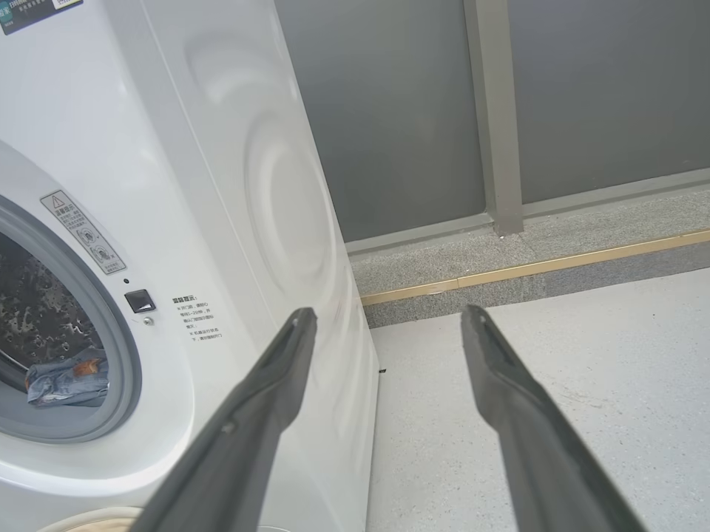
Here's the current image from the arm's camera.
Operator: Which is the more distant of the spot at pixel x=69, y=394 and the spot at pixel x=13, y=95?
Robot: The spot at pixel x=69, y=394 is the farther one.
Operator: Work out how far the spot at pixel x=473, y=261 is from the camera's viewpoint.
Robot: Somewhere near 103.9 cm.
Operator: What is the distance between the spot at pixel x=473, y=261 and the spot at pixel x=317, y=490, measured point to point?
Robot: 77.3 cm or so.
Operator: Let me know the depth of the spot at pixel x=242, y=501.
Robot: Approximately 6.6 cm.
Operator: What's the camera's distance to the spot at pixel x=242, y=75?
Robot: It's roughly 41.7 cm from the lens.
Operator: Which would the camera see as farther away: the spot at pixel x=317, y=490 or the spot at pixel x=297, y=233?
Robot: The spot at pixel x=297, y=233 is more distant.
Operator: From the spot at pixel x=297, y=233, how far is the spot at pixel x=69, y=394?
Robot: Around 37.4 cm, point to point.
